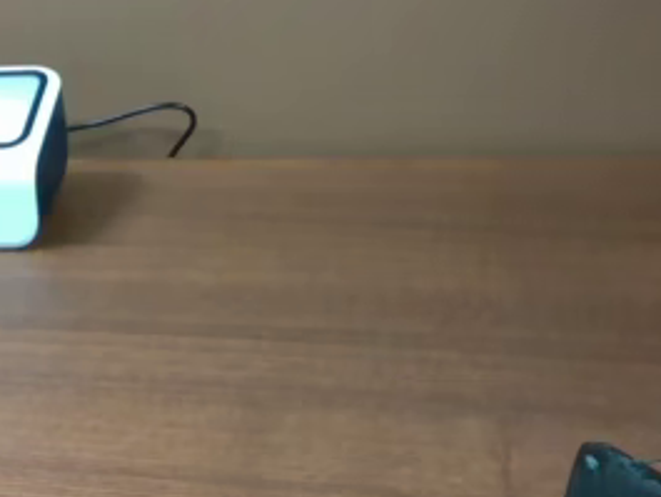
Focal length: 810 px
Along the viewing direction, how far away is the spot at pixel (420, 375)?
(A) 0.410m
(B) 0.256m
A
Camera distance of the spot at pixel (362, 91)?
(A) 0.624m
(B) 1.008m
A
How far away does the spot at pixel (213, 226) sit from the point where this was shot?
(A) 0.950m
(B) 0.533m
B
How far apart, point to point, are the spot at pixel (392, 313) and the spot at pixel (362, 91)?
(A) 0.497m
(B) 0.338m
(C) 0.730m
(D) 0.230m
D
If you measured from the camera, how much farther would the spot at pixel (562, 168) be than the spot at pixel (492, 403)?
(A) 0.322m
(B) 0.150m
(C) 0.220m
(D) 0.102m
C
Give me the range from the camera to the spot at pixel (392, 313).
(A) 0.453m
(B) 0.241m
A
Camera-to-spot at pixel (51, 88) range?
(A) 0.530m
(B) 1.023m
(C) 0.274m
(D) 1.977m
A
